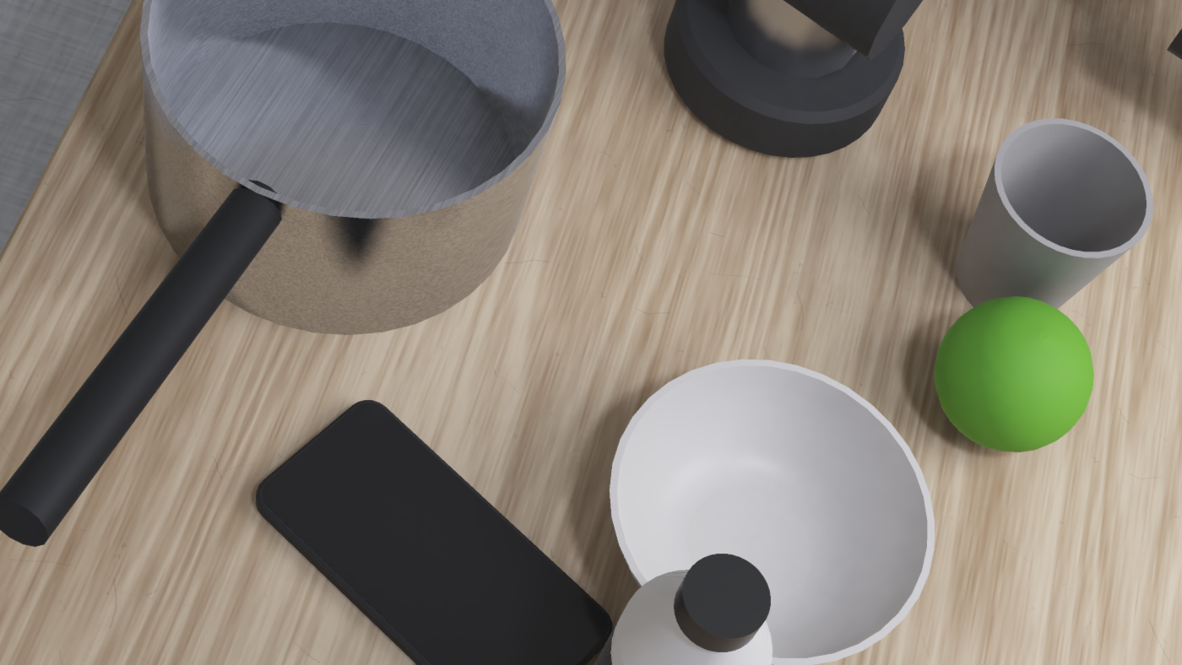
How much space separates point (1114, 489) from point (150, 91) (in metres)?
0.443

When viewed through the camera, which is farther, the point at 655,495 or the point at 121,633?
the point at 655,495

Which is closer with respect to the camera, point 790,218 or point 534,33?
point 534,33

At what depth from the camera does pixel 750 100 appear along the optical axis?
2.973 feet

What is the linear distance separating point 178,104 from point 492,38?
141mm

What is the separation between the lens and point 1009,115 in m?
0.975

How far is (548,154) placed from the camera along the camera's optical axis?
0.912 m

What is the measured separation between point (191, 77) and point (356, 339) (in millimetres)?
147

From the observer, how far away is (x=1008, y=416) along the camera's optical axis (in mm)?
833

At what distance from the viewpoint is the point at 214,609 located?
2.546 ft

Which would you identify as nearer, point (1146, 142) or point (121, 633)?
point (121, 633)

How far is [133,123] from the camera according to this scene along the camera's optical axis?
878 millimetres

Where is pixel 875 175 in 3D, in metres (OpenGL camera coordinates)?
(0.133, 0.073, -0.941)

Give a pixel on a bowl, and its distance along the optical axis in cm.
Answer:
(779,500), 84.2 cm

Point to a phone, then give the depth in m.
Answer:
[425,550], 0.796 m

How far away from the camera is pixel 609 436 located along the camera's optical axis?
84.6 centimetres

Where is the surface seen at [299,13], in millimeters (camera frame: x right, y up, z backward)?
(-132, 144, -911)

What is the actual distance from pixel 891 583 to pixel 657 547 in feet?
0.313

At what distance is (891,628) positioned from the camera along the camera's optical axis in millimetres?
780
